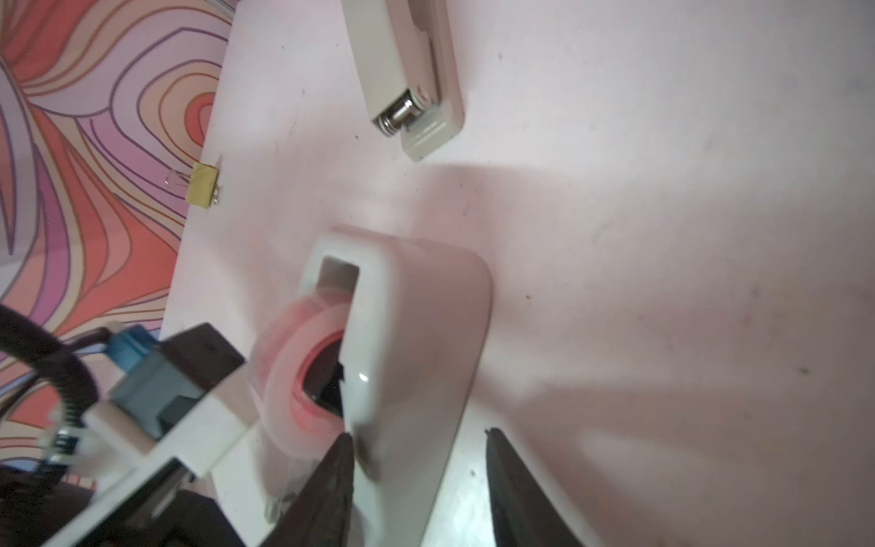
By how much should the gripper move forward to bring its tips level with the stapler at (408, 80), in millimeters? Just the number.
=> 77
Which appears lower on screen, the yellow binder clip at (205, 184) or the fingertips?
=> the fingertips
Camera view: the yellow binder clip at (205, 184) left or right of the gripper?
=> left
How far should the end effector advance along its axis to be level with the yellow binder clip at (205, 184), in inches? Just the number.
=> 13.4
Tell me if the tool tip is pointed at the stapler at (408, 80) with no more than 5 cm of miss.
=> no
